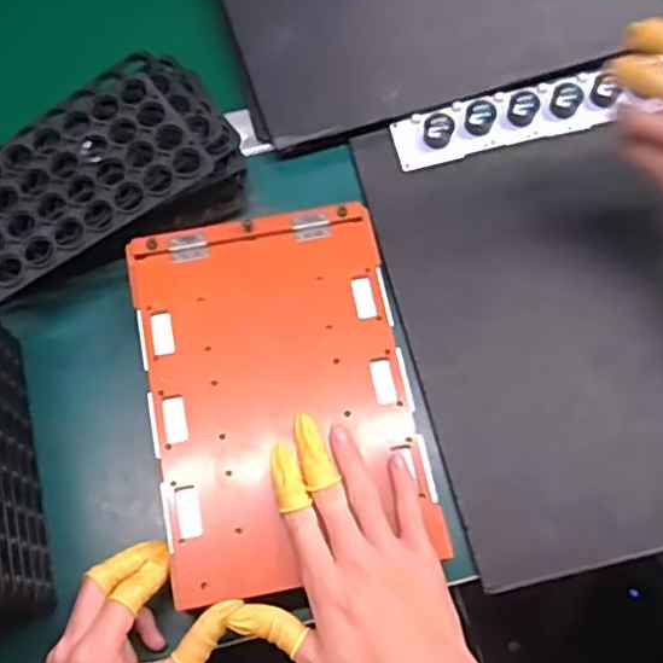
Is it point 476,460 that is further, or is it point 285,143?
point 285,143

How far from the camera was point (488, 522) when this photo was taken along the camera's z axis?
457 millimetres

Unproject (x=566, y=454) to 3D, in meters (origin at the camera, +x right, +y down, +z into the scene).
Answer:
(0.158, 0.084, 0.477)

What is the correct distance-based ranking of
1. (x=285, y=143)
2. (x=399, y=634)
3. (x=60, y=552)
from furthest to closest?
(x=285, y=143) > (x=60, y=552) > (x=399, y=634)

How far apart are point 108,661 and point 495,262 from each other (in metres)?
0.377

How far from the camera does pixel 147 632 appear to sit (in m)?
0.415

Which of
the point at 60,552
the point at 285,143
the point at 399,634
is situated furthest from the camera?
the point at 285,143

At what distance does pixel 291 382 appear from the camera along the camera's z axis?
450mm

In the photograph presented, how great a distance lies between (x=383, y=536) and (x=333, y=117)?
0.331 metres

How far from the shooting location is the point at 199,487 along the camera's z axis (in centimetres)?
42.6

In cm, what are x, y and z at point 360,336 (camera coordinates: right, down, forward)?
(1.8, 0.5, 46.5)

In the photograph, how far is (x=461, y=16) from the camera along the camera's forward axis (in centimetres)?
60.5

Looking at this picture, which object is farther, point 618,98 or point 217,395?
point 618,98

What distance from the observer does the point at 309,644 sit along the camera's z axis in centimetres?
37.4

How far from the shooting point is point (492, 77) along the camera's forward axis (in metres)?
0.585

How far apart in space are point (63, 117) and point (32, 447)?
0.232 meters

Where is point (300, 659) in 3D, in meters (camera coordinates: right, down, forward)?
(-0.017, 0.183, 0.373)

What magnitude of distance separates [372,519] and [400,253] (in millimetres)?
220

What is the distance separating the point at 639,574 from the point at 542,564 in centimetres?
61.4

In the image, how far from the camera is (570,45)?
595 mm

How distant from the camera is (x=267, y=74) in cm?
58.8

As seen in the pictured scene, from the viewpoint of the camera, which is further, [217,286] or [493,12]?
[493,12]

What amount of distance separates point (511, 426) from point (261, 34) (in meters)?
0.369
